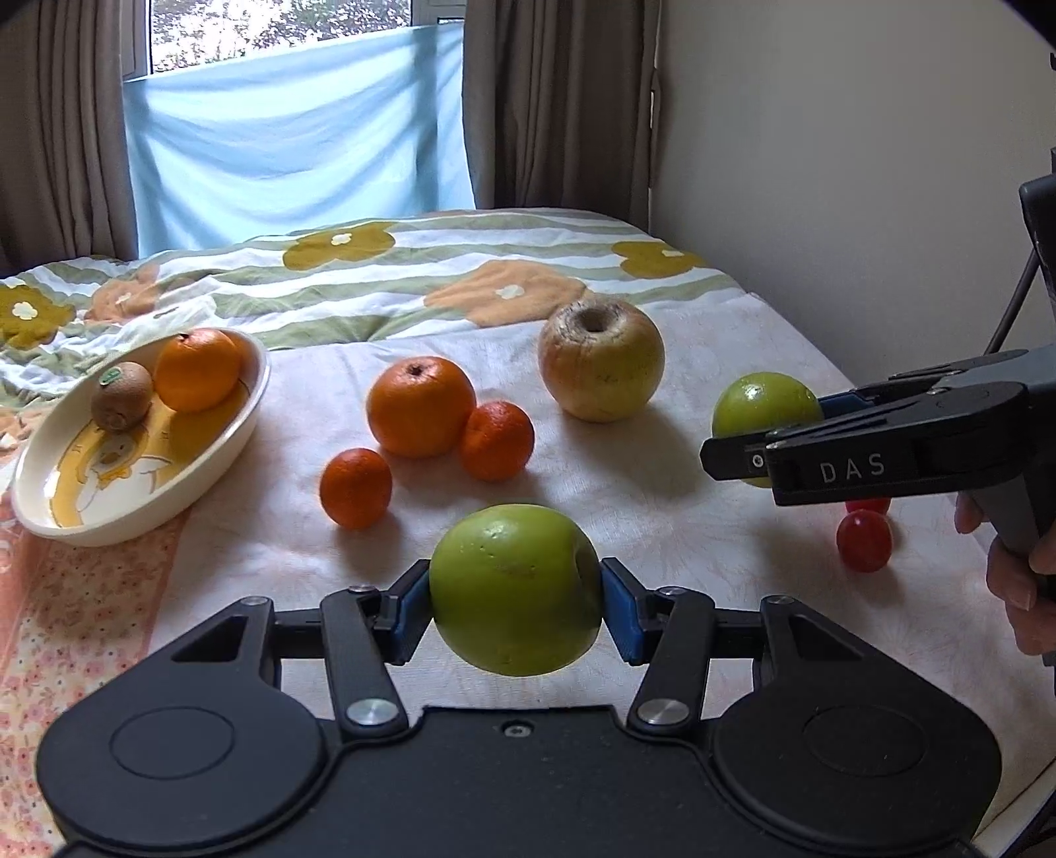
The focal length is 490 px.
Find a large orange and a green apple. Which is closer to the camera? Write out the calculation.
Large orange: pixel (423, 400), depth ≈ 24.0 cm
Green apple: pixel (515, 576), depth ≈ 11.9 cm
Comparison: 11.9 < 24.0
Closer: green apple
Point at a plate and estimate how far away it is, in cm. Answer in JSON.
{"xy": [104, 484], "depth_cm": 22.5}
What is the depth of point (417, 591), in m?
0.121
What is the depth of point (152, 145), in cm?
97.9
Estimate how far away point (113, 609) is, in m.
0.173
